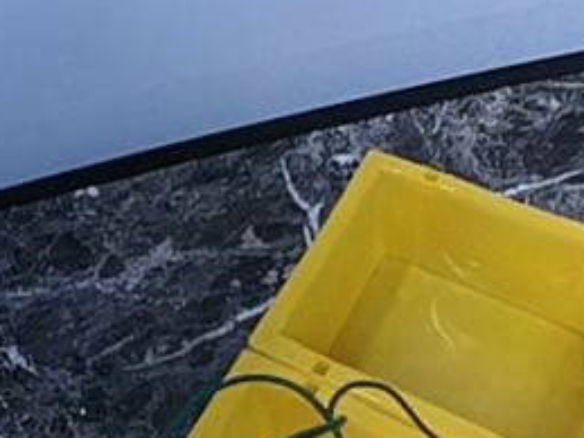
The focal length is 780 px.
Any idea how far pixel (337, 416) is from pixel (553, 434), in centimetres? About 12.7 cm
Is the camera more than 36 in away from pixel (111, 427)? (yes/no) No
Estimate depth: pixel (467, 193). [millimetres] About 360 mm
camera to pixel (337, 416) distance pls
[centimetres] About 30.8 cm
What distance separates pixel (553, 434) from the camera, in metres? About 0.361 m
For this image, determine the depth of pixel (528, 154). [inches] About 18.3 in
